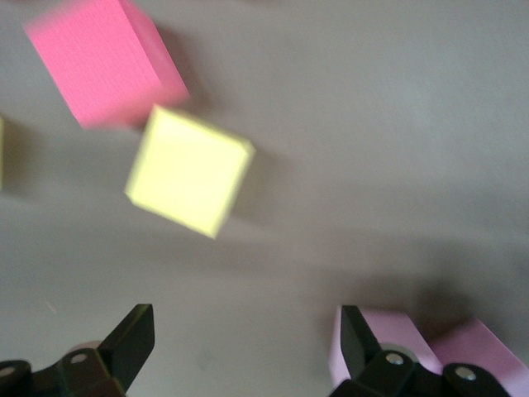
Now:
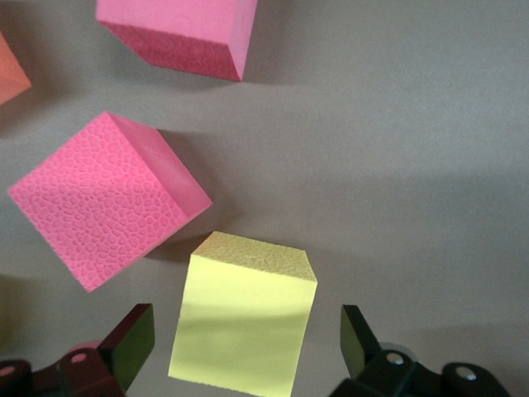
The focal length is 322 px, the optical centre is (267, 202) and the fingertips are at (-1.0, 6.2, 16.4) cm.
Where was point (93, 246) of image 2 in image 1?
[86, 87]
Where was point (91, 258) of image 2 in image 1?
[83, 95]
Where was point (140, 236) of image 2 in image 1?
[121, 84]
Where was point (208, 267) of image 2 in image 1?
[169, 121]
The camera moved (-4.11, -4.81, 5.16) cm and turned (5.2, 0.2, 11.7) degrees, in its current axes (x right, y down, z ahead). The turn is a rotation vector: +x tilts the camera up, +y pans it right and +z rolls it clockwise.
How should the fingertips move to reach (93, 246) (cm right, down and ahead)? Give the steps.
Match in image 1: (86, 87)
Lens distortion: small
With the camera's turn undone = (86, 87) rotated by (-5.2, -0.2, -11.7) degrees = (72, 157)
Disparity in y = 157 - 246 = -89 px
Pixels from centre = 157 - 202 = -45 px
Depth = (focal length × move down - pixels from centre × move ahead) / disparity = (322 × (-4.81) - (-45) × 5.16) / (-89) = (-1548.82 - (-232.2)) / (-89) = -1316.62 / (-89) = 14.8 cm
Right of the camera = (x - centre x) × depth / focal length = (93 - 267) × 14.8 / 322 = -8.0 cm
Down from the camera = (y - centre y) × depth / focal length = (246 - 202) × 14.8 / 322 = 2.0 cm
Offset = (right, down, depth) - fingertips = (-8.0, 2.0, 14.8) - (-1.0, 6.2, 16.4) = (-7.0, -4.2, -1.6) cm
Would closing now pinch that exact spot? no
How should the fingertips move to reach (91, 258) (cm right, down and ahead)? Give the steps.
Match in image 1: (83, 95)
Lens distortion: small
With the camera's turn undone = (83, 95) rotated by (-5.2, -0.2, -11.7) degrees = (71, 165)
Disparity in y = 165 - 258 = -93 px
Pixels from centre = 165 - 202 = -37 px
Depth = (focal length × move down - pixels from centre × move ahead) / disparity = (322 × (-4.81) - (-37) × 5.16) / (-93) = (-1548.82 - (-190.92)) / (-93) = -1357.9 / (-93) = 14.6 cm
Right of the camera = (x - centre x) × depth / focal length = (91 - 267) × 14.6 / 322 = -8.0 cm
Down from the camera = (y - centre y) × depth / focal length = (258 - 202) × 14.6 / 322 = 2.5 cm
Offset = (right, down, depth) - fingertips = (-8.0, 2.5, 14.6) - (-1.0, 6.2, 16.4) = (-7.0, -3.7, -1.8) cm
Would closing now pinch that exact spot? no
